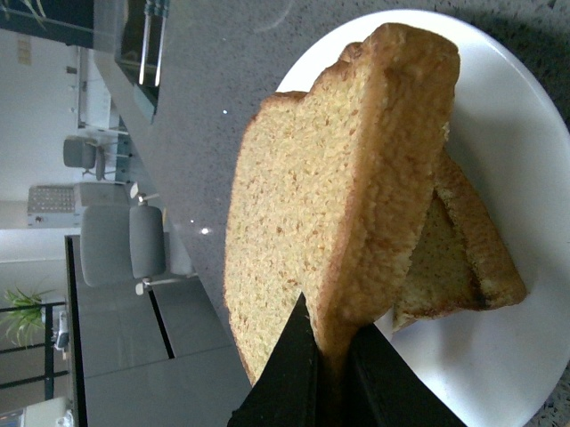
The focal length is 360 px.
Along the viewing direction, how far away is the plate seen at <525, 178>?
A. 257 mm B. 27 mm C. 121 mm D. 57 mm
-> C.
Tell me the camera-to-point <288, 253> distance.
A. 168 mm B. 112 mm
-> B.
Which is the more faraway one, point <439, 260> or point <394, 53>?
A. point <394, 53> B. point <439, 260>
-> B.
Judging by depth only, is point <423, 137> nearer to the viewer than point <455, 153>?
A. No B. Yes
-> B.
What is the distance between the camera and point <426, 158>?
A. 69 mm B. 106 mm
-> A.
